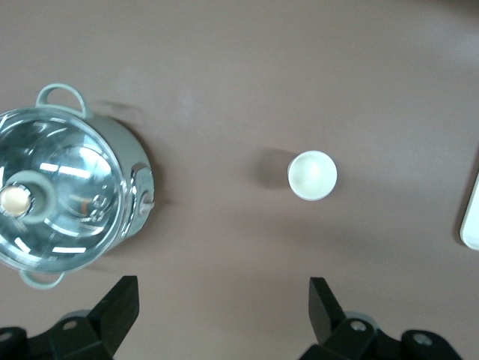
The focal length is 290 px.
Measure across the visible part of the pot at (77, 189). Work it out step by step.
Physical span ≈ 23.4 cm
Edge pixels: (12, 110), (103, 253)
Span in the image = √((103 − 12)² + (253 − 110)²) = 169 px
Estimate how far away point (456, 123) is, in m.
0.531
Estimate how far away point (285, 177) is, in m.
0.545
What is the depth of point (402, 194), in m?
0.549
